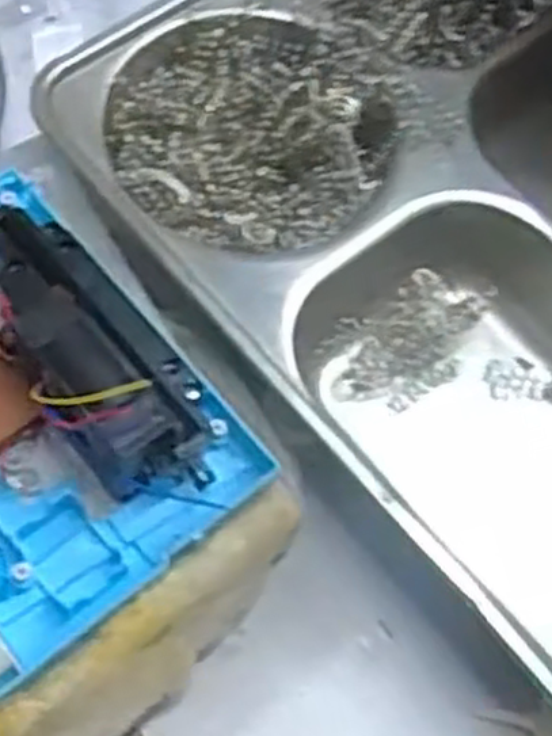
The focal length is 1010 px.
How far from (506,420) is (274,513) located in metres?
0.10

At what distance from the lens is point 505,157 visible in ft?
1.25

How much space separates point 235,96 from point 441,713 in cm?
20.8

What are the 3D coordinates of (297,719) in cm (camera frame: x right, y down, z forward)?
(0.6, 10.4, 30.1)

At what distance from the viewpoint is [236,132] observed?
343 mm

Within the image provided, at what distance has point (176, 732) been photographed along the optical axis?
0.965 feet

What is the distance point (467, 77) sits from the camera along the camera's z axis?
36.6 cm

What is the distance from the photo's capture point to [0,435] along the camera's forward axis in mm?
289

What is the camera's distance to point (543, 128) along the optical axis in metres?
0.39

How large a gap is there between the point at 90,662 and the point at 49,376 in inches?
3.02

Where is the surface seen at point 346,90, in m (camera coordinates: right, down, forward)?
(0.022, -0.092, 0.346)

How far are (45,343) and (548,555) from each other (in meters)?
0.17

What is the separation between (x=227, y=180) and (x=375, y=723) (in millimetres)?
177

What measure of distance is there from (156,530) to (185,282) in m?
0.08

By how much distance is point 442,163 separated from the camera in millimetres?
347

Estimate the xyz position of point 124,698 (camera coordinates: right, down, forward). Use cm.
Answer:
(-4.0, 8.8, 26.3)

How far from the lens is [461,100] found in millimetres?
359

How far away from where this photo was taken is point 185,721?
29.6 centimetres
